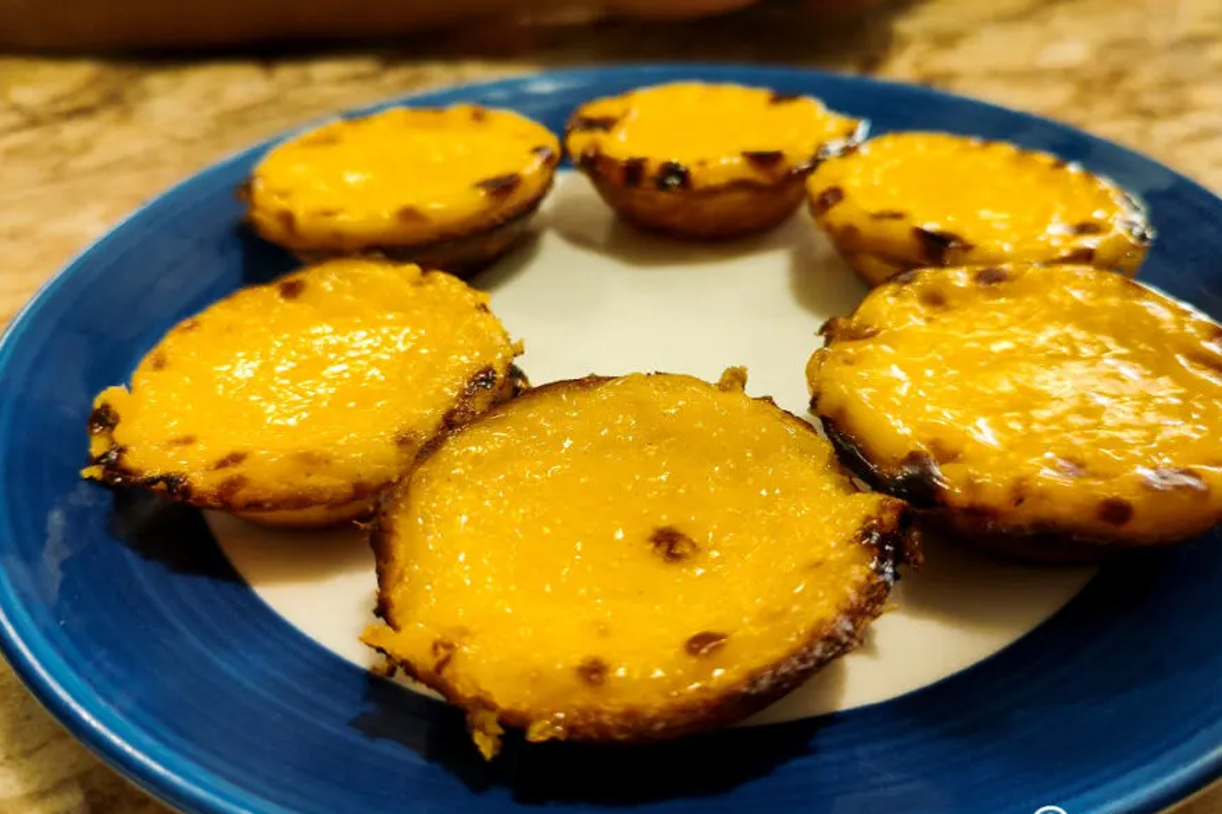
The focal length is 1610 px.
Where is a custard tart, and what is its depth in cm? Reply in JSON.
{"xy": [629, 559], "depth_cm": 22.5}
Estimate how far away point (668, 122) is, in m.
0.33
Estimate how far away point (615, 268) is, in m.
0.31
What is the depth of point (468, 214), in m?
0.30
